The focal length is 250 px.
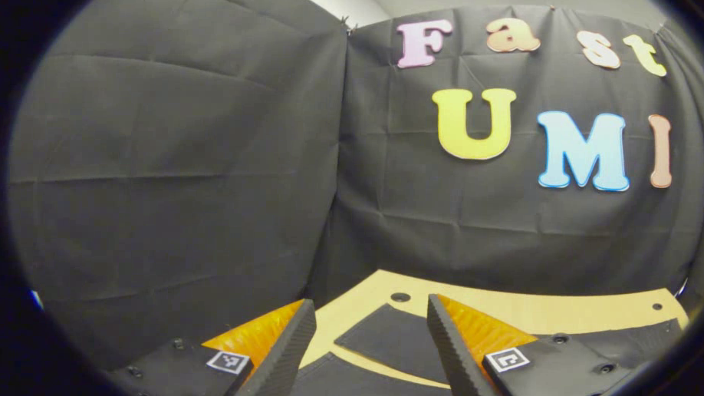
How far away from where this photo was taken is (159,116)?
20.44 inches

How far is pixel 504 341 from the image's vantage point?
0.220 feet

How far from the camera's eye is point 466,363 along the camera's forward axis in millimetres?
61

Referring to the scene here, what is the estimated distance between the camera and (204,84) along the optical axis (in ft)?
1.88

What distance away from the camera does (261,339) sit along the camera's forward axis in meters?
0.08

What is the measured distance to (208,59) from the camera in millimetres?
552
